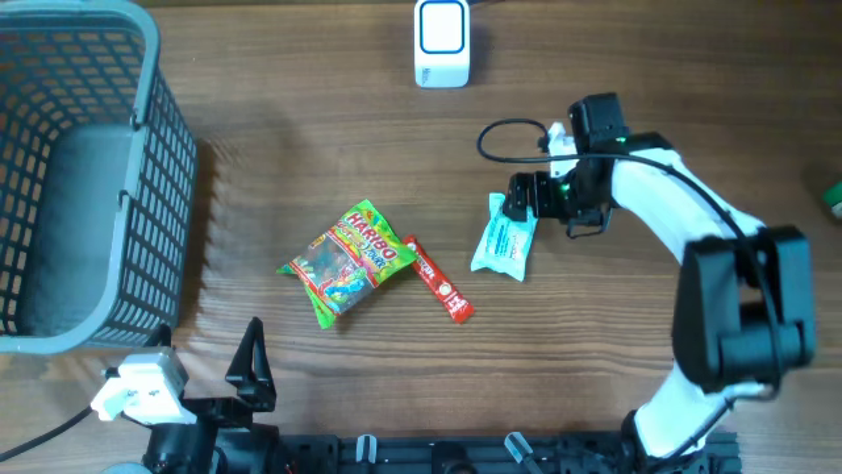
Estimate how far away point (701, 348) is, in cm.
47.7
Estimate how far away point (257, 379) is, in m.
0.55
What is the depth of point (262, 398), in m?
0.56
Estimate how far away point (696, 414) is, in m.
0.56
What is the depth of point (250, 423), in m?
0.57
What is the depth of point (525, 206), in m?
0.82
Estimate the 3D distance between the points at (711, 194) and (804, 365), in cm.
16.2
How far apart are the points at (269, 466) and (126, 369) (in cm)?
21.9
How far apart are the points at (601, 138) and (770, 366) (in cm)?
33.4
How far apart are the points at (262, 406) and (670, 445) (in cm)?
42.3
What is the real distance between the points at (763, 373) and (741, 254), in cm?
9.6
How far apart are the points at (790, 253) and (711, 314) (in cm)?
7.7
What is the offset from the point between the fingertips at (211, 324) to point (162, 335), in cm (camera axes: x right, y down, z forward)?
-4.8, 1.0, -0.3
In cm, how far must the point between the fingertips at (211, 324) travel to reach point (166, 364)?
6.1
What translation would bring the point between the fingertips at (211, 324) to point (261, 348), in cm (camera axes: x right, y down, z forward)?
5.5, 2.1, -1.8
